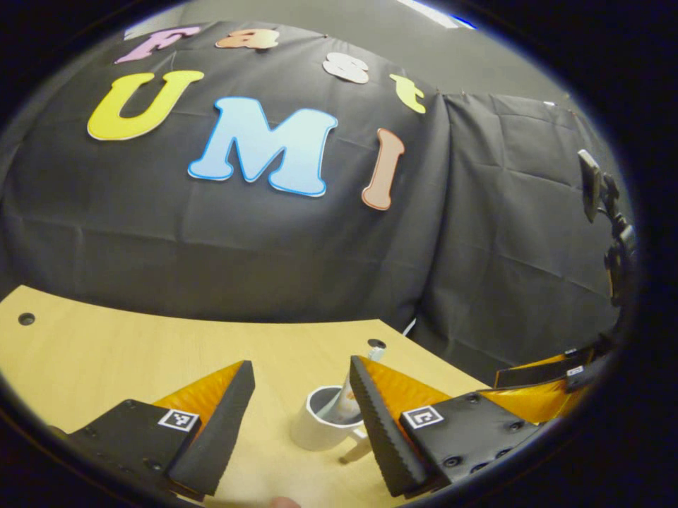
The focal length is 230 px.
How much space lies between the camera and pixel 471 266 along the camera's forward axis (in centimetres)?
86.9

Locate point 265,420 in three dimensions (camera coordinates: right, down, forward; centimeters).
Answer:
(-10.1, 30.5, 25.3)

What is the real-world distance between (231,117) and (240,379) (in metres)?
0.686

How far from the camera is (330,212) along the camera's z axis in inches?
27.36

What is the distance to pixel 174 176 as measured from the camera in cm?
44.0

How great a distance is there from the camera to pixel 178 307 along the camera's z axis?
0.512m

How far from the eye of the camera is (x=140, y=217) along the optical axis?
412 mm

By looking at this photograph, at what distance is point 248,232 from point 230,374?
52.8 centimetres

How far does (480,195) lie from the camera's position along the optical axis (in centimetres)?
86.4

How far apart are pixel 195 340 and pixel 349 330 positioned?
469mm

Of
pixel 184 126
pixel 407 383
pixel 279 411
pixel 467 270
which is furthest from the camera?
pixel 467 270

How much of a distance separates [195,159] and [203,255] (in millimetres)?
303

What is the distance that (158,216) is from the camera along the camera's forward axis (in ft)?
1.441

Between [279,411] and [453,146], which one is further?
[453,146]

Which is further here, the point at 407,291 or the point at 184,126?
the point at 407,291

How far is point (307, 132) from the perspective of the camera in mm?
597

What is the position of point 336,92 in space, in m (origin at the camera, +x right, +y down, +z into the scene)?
(0.026, -0.655, 0.612)

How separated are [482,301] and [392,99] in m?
1.027

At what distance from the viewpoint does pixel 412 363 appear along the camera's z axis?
21.99 inches

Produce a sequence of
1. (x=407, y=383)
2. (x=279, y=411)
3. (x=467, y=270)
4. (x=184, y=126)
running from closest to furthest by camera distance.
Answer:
(x=407, y=383)
(x=279, y=411)
(x=184, y=126)
(x=467, y=270)

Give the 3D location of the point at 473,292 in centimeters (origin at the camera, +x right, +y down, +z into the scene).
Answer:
(58.8, 17.8, 84.0)

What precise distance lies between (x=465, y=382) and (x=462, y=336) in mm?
386

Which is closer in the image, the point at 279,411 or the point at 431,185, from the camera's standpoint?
the point at 279,411
